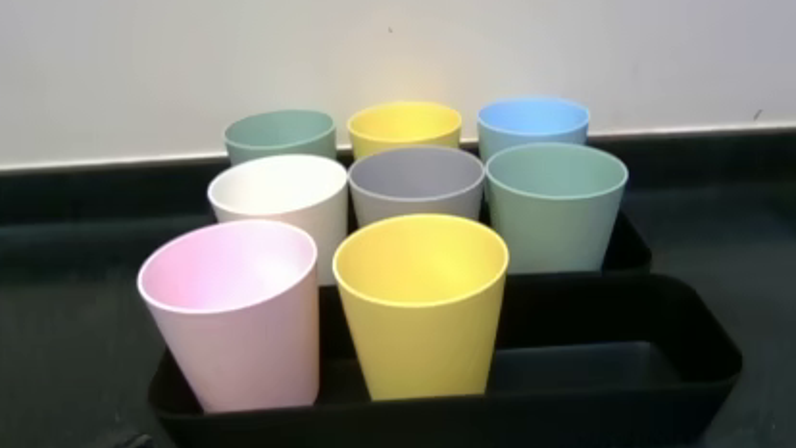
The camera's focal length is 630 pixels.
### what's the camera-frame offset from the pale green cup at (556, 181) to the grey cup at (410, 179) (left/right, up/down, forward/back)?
Left: 8.7cm, up: 0.2cm, forward: 0.6cm.

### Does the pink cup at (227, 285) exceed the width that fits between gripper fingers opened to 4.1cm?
Yes.

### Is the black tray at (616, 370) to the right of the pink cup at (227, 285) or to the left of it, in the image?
Right.

